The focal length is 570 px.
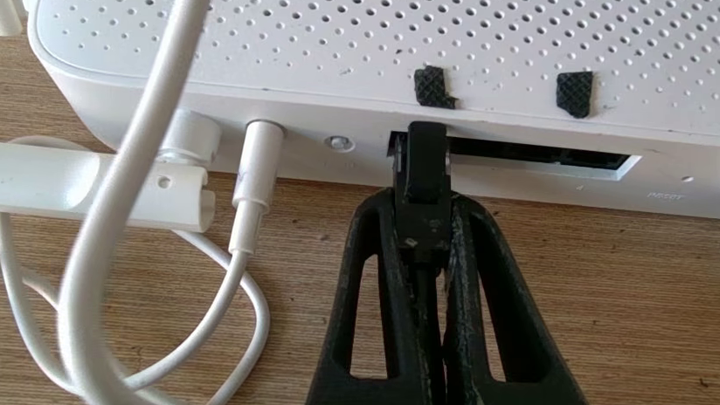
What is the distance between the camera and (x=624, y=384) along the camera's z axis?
128mm

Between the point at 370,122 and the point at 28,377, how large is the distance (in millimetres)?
94

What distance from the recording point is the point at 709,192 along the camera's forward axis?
13.3cm

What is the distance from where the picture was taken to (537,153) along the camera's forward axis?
0.133m

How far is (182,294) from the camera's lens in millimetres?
134

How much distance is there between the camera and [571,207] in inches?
5.86

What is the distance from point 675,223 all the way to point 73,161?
14.5cm

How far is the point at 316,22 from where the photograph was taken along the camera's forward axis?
12.2 cm

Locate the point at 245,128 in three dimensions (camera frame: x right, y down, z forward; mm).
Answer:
(-25, -16, 124)

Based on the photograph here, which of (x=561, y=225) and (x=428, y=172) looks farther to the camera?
(x=561, y=225)

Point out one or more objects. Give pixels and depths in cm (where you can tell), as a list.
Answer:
- glossy black ethernet cable (421, 174)
- flat white four-antenna router (477, 8): 12.5 cm

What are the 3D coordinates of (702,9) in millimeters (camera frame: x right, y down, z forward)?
(78, -44, 128)

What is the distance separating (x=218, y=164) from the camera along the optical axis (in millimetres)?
140

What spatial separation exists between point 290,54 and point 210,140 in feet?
0.081

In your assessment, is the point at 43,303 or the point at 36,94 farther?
the point at 36,94

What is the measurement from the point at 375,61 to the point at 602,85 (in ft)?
0.158

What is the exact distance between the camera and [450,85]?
0.118 m
